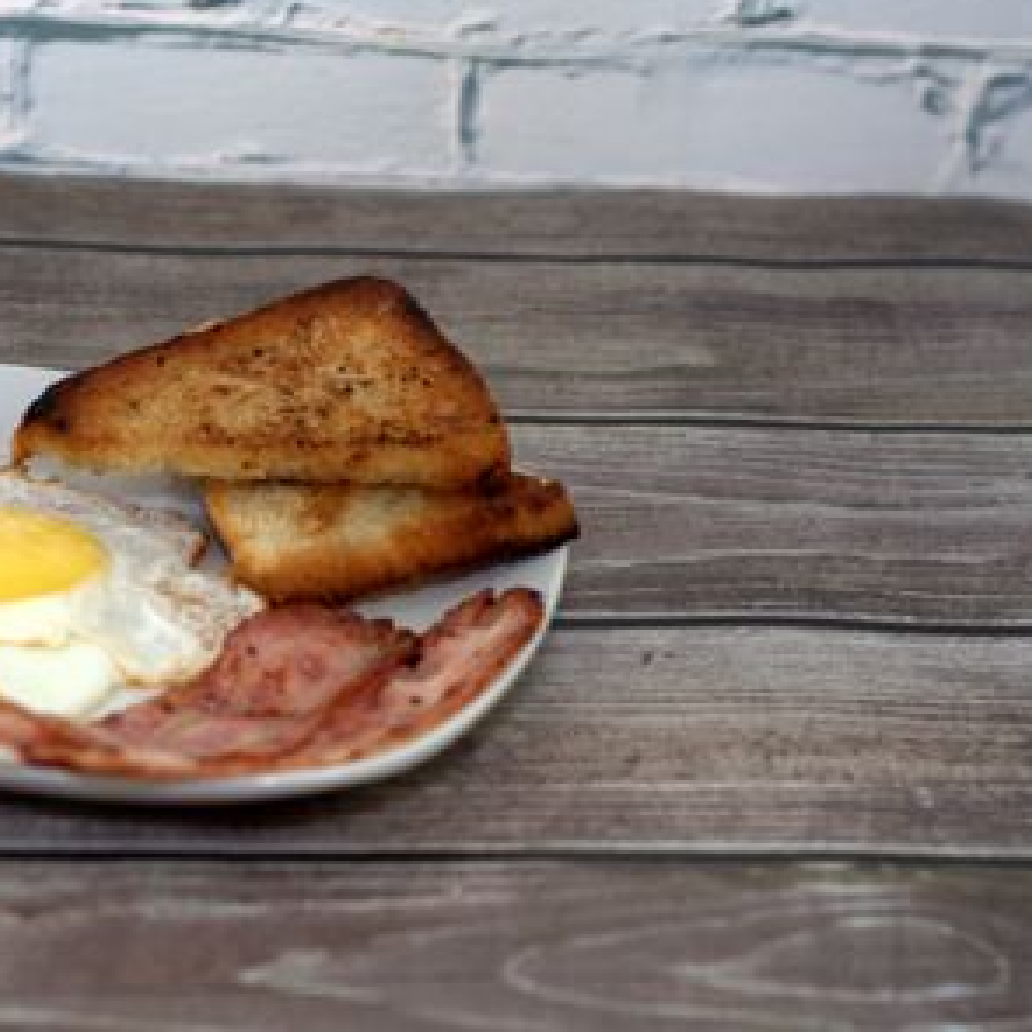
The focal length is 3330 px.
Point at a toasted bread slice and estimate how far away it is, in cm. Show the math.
Location: (285, 400)
Endpoints: (26, 414), (484, 390)
Size in pixels = √((484 − 26)² + (414 − 390)²) = 459 px
Real size ≈ 12.1 cm
Depth = focal length × real size ÷ size in pixels = 3330 × 12.1 ÷ 459 = 87.8 cm
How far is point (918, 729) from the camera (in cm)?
82.2
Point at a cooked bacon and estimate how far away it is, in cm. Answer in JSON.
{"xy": [288, 697], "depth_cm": 77.7}
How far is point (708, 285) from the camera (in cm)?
109.2
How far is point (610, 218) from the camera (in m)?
1.147
